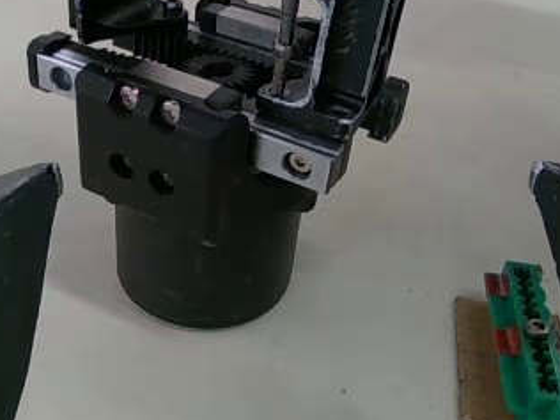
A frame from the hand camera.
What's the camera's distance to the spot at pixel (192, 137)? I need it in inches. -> 4.9
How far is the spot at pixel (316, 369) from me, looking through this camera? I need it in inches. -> 6.5
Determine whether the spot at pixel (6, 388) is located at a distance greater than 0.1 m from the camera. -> No.
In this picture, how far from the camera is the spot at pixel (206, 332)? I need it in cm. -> 17.0
